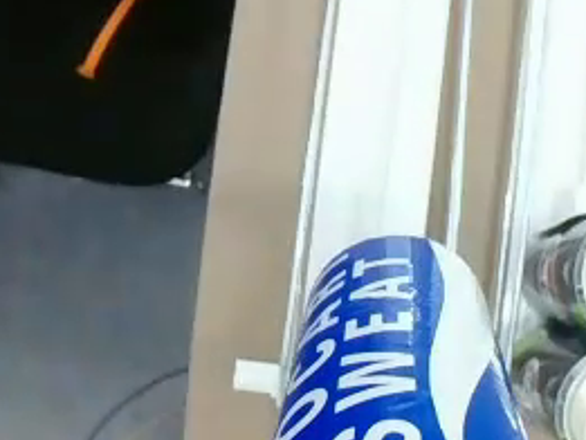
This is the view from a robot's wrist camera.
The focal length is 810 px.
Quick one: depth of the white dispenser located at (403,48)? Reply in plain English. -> The white dispenser located at (403,48) sits about 0.47 m away.
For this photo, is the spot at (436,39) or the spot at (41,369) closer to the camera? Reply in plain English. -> Closer: the spot at (436,39)
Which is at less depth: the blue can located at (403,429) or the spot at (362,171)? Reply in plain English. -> That would be the blue can located at (403,429).
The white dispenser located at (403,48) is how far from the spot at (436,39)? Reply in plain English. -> Roughly 0.02 m in a straight line.
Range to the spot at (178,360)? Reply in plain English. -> It's 1.38 m away.
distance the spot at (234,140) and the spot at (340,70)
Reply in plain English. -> approx 0.07 m
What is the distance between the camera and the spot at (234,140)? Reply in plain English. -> Maybe 0.48 m.
